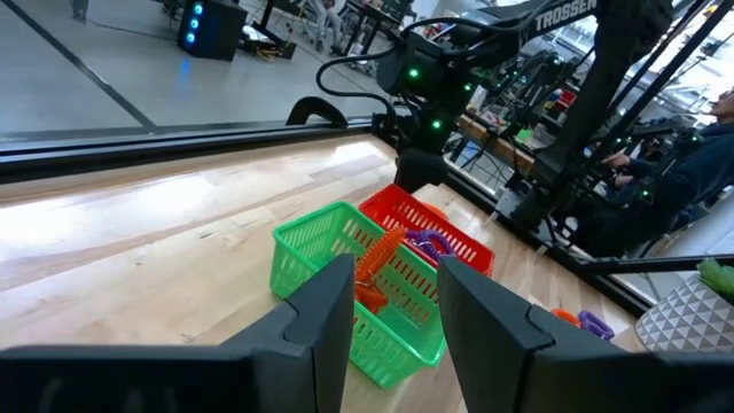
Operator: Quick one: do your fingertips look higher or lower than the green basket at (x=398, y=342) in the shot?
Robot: The fingertips are higher in the shot.
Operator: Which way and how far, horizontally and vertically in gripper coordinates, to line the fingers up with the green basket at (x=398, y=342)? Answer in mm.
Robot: To center the green basket at (x=398, y=342) on the tool axis, the gripper moves 9 mm to the right and 113 mm down.
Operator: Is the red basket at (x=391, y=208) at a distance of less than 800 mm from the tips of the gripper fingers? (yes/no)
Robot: yes
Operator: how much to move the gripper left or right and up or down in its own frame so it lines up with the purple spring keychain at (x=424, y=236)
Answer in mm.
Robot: Move 49 mm to the right and 112 mm down.
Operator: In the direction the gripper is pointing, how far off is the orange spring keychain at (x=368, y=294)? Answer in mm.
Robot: It's 182 mm.
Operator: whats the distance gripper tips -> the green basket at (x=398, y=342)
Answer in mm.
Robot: roughly 156 mm
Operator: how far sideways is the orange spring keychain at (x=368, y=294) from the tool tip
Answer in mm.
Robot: Probably 12 mm to the left.
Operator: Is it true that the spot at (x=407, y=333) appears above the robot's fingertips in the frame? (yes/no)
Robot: No.
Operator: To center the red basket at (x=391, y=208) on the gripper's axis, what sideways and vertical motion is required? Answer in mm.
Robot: The sideways and vertical offset from the gripper's axis to the red basket at (x=391, y=208) is 15 mm to the right and 100 mm down.
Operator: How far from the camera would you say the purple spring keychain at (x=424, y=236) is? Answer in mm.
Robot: I'd say 411 mm.
